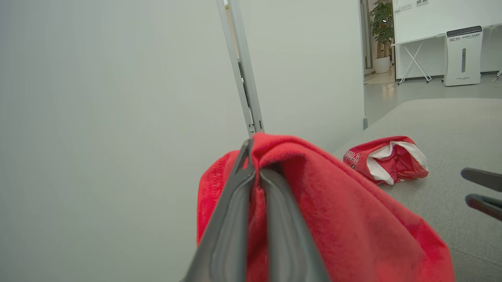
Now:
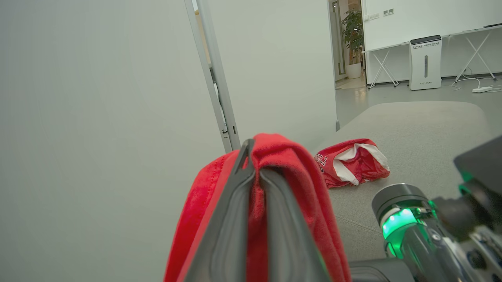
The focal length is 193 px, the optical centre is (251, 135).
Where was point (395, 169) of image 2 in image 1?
[434, 169]
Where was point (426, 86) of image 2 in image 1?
[463, 82]
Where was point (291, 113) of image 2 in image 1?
[317, 109]
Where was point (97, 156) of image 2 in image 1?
[134, 147]
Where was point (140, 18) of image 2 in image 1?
[174, 14]
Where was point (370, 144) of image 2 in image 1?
[408, 142]
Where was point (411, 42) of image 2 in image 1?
[448, 34]
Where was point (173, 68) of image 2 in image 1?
[203, 63]
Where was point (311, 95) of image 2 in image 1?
[338, 90]
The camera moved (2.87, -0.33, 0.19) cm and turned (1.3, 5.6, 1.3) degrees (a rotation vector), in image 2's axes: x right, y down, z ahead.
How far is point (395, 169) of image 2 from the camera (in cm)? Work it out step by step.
In image 1: (434, 169)
Lens distortion: too large to triangulate
Depth by eye ≈ 50.6 cm
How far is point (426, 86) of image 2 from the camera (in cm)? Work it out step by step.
In image 1: (463, 82)
Lens distortion: too large to triangulate
Depth by eye ≈ 276.2 cm
